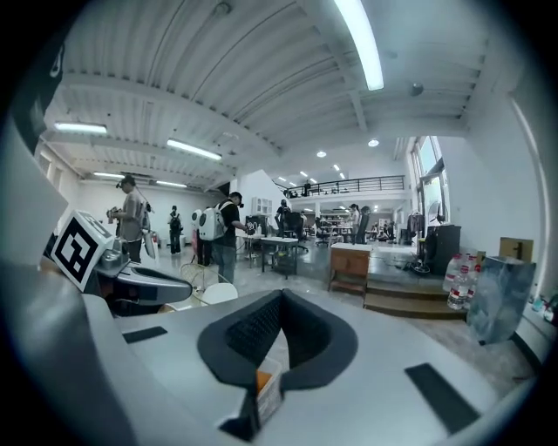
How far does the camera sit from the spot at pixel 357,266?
It's about 1.76 m away.
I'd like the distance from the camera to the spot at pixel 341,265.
Roughly 1.90 m.
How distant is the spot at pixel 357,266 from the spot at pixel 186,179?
That's roughly 5.68 m.
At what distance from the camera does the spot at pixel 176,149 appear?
Its depth is about 2.43 m.
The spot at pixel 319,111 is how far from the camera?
Around 1.76 m.
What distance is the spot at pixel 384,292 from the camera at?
Close to 1.52 m.
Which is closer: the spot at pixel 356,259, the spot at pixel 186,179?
The spot at pixel 356,259, it seems.
